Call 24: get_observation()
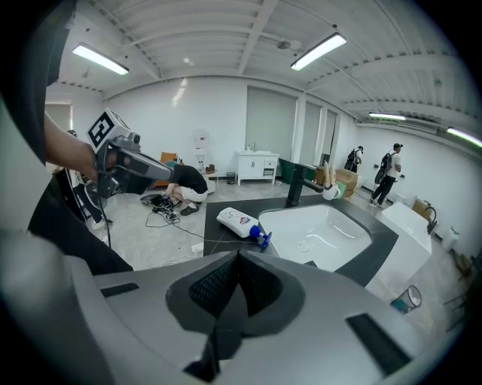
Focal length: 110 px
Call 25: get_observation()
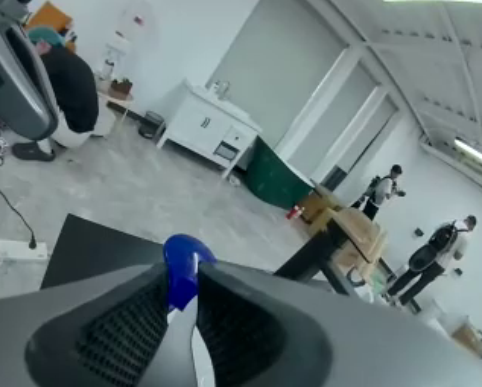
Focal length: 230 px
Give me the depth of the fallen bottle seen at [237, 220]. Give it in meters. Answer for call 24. The fallen bottle seen at [237, 220] sits 0.3 m from the camera.
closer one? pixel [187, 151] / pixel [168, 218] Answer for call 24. Comparing pixel [187, 151] with pixel [168, 218], the nearer to the camera is pixel [168, 218].
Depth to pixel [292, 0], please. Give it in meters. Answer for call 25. From the lens, pixel [292, 0] is about 2.4 m away.
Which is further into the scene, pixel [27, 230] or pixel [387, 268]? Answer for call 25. Out of pixel [27, 230] and pixel [387, 268], the one further from the camera is pixel [387, 268].
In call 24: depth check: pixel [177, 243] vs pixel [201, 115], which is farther Of the pair pixel [177, 243] and pixel [201, 115], the one farther out is pixel [201, 115].
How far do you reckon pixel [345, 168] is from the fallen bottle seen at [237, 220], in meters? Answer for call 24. A string stretched from pixel [345, 168] to the fallen bottle seen at [237, 220] would measure 4.8 m.
